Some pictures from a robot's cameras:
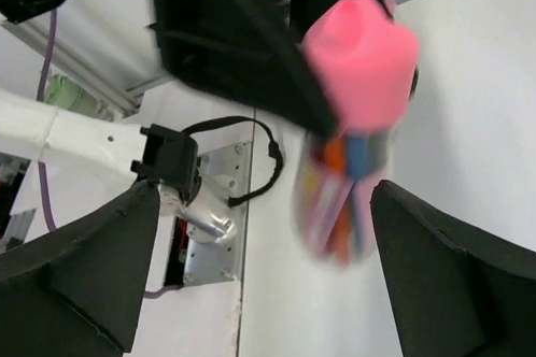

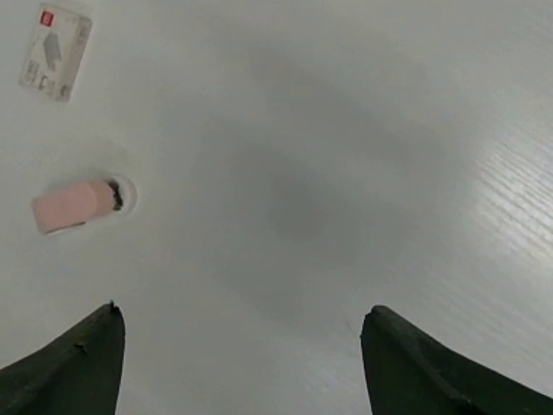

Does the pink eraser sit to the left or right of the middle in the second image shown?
left

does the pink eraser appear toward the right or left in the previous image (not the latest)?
right

